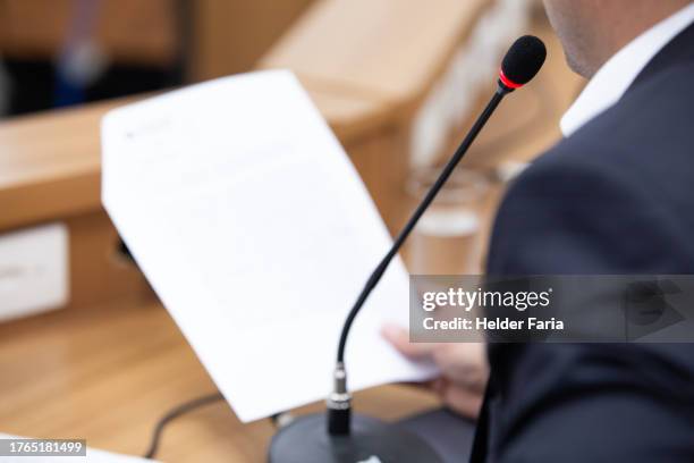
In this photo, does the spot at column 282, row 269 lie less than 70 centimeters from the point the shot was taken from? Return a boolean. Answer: False
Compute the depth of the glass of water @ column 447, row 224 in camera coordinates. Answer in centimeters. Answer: The camera is 181 centimeters from the glass of water @ column 447, row 224.
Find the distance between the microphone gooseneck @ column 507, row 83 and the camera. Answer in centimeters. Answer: Estimated at 122 centimeters.
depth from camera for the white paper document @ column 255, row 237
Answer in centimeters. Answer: The white paper document @ column 255, row 237 sits about 144 centimeters away.
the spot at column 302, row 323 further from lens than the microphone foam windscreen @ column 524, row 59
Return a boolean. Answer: True
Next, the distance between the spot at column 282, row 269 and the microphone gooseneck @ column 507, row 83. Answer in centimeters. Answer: I'd say 31 centimeters.
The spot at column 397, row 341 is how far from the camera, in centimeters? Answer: The depth is 142 centimeters.
